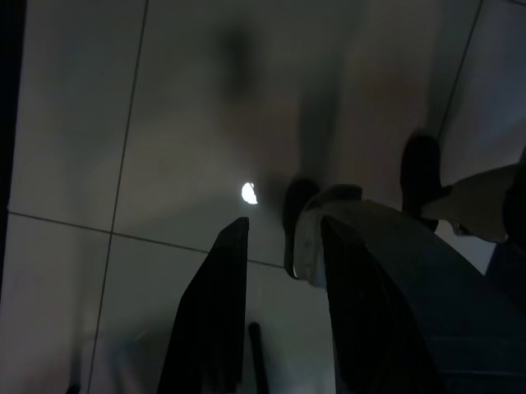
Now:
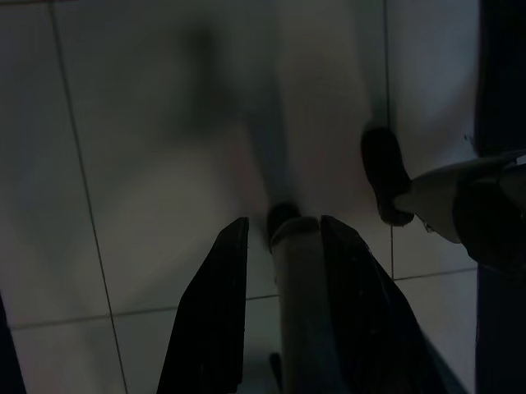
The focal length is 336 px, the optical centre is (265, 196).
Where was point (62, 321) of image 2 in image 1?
[63, 223]
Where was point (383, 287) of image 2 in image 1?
on the gripper
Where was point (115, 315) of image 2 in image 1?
[115, 234]
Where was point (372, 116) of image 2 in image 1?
[424, 124]
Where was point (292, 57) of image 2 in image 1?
[368, 42]
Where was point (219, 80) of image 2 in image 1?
[292, 40]
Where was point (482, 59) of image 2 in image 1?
out of view
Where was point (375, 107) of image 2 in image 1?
[430, 116]
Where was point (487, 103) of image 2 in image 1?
out of view
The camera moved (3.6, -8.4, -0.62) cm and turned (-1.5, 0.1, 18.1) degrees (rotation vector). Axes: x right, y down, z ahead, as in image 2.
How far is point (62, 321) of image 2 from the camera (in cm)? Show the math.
In image 1: (63, 223)
Lens distortion: small
Without the rotation = (63, 223) rotated by (1.5, -0.1, -18.1) degrees = (80, 276)
Parallax in y = 276 - 321 = -45 px
Pixels from centre = 276 - 196 = 80 px
Depth = (focal length × move down - pixels from centre × move ahead) / parallax = (336 × (-8.4) - 80 × (-0.62)) / (-45) = (-2822.4 - (-49.6)) / (-45) = -2772.8 / (-45) = 61.6 cm
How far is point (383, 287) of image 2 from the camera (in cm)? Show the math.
In image 1: it moves with the camera, so can't triangulate
Estimated depth ≈ 7.4 cm
